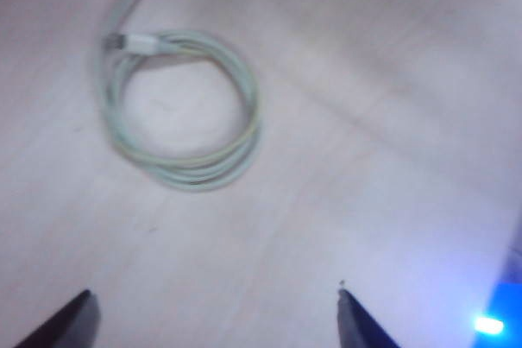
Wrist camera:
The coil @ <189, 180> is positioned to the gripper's left.
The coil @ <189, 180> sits 19.6 centimetres from the camera.
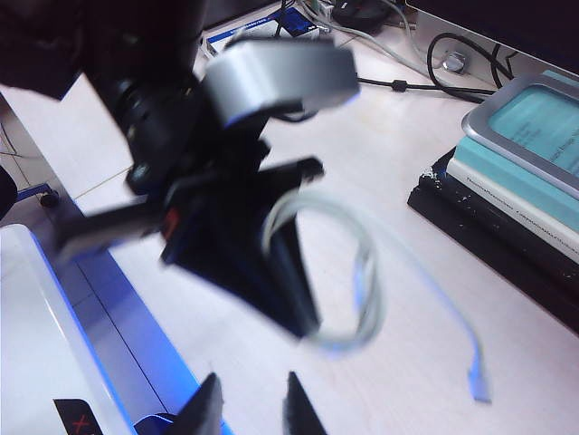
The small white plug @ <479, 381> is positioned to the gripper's right.
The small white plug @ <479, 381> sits 39.5 centimetres from the camera.
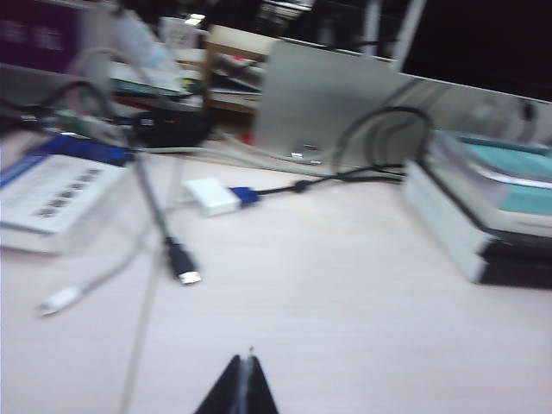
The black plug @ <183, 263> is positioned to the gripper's left.
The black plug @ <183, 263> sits 33.0 centimetres from the camera.
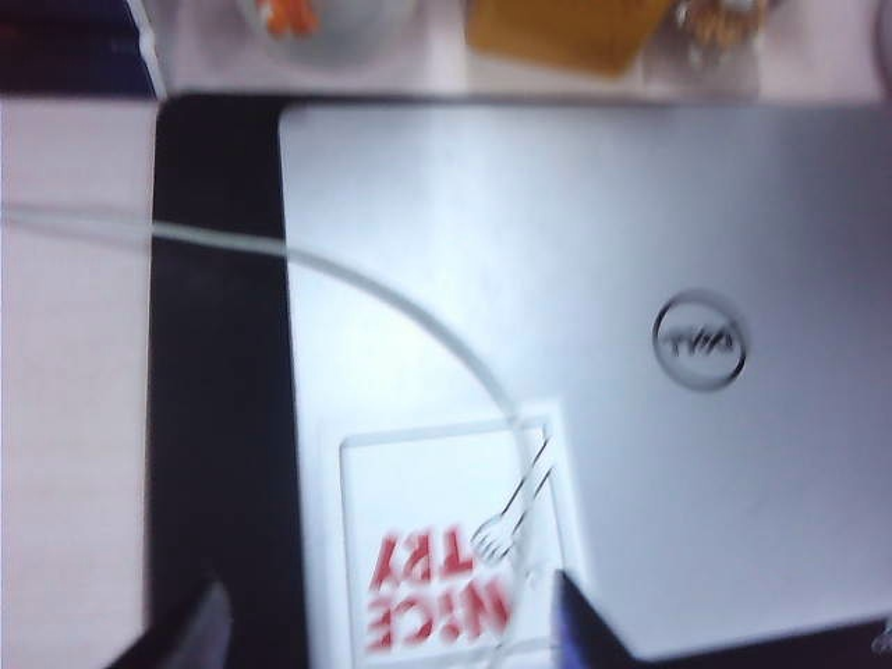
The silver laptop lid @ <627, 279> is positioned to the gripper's right.
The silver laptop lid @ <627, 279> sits 26.3 centimetres from the camera.
